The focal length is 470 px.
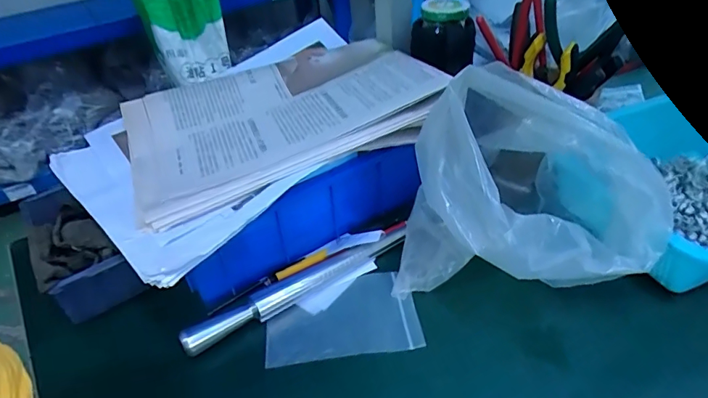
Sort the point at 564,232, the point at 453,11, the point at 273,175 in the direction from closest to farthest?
1. the point at 564,232
2. the point at 273,175
3. the point at 453,11

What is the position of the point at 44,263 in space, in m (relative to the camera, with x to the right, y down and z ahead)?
(-0.257, 0.053, 0.389)

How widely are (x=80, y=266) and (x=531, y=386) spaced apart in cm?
36.8

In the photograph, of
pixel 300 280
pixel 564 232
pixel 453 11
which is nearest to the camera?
pixel 564 232

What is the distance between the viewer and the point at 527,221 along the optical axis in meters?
0.302

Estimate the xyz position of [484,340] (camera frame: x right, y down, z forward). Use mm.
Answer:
(101, 109, 361)

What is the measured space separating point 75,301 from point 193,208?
0.436 feet

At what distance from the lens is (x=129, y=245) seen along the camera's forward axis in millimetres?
349

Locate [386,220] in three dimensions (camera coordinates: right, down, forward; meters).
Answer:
(0.033, 0.022, 0.478)

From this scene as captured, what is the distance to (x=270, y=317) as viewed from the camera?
394mm

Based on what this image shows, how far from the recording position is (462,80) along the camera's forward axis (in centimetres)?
31.5

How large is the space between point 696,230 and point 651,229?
0.464 feet

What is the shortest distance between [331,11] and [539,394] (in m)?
1.613

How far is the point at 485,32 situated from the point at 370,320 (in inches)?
11.03

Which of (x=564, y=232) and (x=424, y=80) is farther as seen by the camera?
(x=424, y=80)

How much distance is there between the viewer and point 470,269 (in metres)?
0.393

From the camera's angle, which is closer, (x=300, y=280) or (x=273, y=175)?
(x=273, y=175)

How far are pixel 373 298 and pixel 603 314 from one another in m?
0.184

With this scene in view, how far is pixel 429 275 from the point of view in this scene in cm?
40.2

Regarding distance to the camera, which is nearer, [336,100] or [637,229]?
[637,229]

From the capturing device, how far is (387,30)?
0.495m

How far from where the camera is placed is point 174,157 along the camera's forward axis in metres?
0.426

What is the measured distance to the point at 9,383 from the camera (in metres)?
0.249
